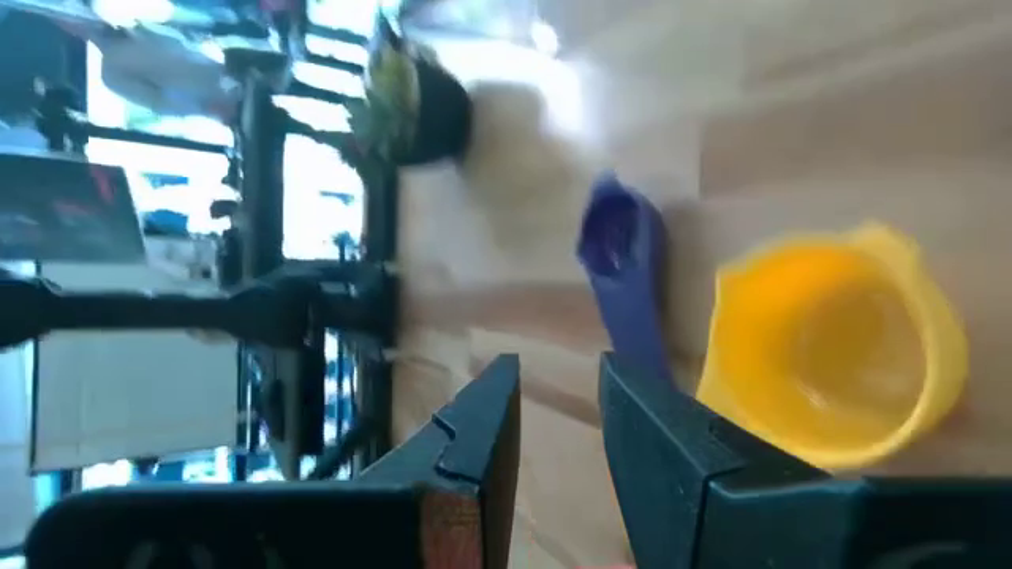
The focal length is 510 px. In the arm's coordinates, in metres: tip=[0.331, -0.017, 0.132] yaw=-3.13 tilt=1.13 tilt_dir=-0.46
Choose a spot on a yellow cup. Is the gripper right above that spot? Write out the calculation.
Yellow cup: at (830, 356)
Going straight down, the gripper lands at: (904, 354)
Offset right in the image ≈ -0.024 m
Offset up in the image ≈ -0.002 m
Image right, in the arm's axes = (cos(yaw), sin(yaw)) = (cos(-3.13), sin(-3.13)) = (-1.000, -0.012)
Image up, in the arm's axes = (-sin(yaw), cos(yaw)) = (0.012, -1.000)
Move = offset right × image right + offset up × image up = -0.024 × (-1.000, -0.012) + (-0.002) × (0.012, -1.000) = (0.024, 0.002) m
Goal = tip + move = (0.331, -0.017) + (0.024, 0.002) = (0.355, -0.015) m
Distance to move = √(0.024² + 0.002²) = 0.024 m
Lined up (within 0.02 m)? 0.024 ≥ 0.02, so no
